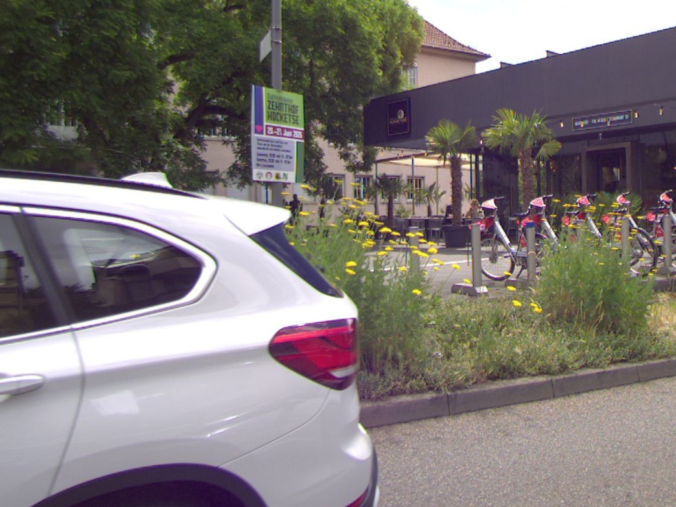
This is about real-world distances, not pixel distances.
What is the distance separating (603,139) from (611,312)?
12.9m

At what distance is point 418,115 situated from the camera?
18058 mm

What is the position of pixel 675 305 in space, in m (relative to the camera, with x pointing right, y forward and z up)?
(4.04, 7.23, -0.61)

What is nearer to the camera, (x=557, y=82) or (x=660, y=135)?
(x=557, y=82)

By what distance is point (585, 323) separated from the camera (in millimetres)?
5972

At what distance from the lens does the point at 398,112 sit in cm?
1877

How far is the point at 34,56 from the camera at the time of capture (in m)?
11.6

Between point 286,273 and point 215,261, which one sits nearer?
point 215,261

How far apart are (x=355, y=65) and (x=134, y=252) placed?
45.6ft

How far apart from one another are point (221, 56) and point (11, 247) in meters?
14.0

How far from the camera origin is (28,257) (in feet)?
9.05

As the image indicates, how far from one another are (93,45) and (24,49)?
111cm

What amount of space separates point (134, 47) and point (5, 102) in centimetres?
264

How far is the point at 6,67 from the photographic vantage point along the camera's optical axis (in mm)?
11691

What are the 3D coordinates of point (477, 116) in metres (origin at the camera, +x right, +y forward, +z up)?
(3.68, 16.20, 3.45)

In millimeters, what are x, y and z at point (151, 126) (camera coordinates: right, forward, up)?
(-4755, 17270, 3207)

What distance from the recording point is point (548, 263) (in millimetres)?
6586

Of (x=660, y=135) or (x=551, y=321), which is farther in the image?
(x=660, y=135)

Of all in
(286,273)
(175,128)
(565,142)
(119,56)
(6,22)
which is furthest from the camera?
(565,142)

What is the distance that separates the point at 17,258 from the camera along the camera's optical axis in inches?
107

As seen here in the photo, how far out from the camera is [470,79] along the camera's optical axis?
1641 cm

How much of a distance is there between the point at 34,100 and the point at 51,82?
0.43 meters

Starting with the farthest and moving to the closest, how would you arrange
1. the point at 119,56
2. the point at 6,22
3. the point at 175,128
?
the point at 175,128, the point at 119,56, the point at 6,22
